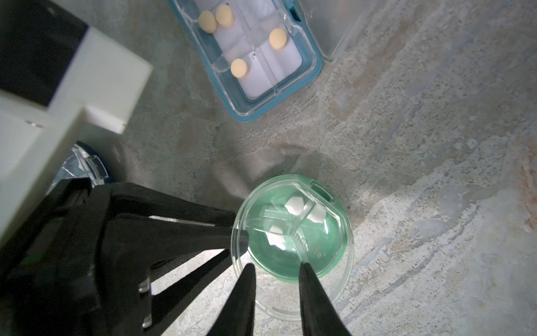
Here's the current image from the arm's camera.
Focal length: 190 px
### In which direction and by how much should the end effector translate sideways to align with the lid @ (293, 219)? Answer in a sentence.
Relative to the jaws, the side-to-side position of the lid @ (293, 219) is 0.6 in right.

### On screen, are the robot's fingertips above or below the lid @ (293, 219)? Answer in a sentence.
The robot's fingertips appear below the lid @ (293, 219) in the image.

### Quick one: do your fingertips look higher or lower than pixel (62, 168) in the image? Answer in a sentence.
The fingertips are lower in the image.

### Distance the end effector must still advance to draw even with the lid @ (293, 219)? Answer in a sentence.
Along the gripper's pointing direction, the lid @ (293, 219) lies ahead of the fingertips by 1.8 in.

